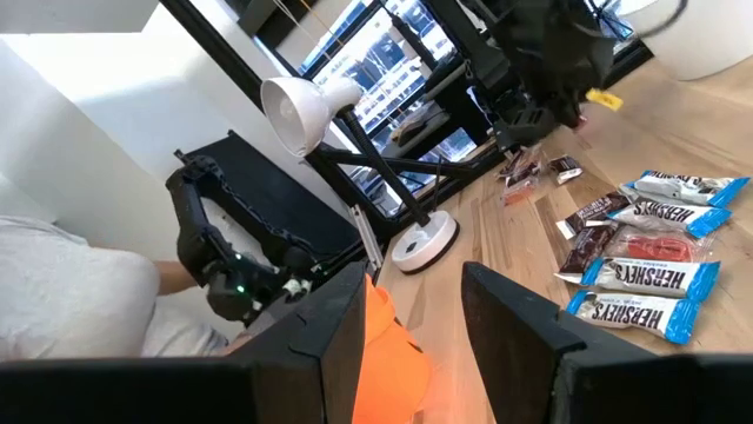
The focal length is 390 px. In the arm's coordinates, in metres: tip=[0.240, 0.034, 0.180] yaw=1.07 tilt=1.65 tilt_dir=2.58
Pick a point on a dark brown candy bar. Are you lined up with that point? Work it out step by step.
Dark brown candy bar: at (613, 201)
Going straight down, the gripper lands: below the image
Offset right in the image ~ 0.145 m
Offset up in the image ~ 0.277 m
Image right, in the arm's axes = (cos(yaw), sin(yaw)) = (cos(1.07), sin(1.07)) = (0.480, 0.877)
Image up, in the arm's axes = (-sin(yaw), cos(yaw)) = (-0.877, 0.480)
Move = offset right * image right + offset up * image up = 0.145 * (0.480, 0.877) + 0.277 * (-0.877, 0.480) = (-0.173, 0.260) m
Target = tip + move = (0.240, 0.034) + (-0.173, 0.260) = (0.067, 0.294) m
Length of the move = sqrt((-0.173)**2 + 0.260**2) = 0.312 m
Lined up (within 0.02 m)? 0.312 >= 0.02, so no
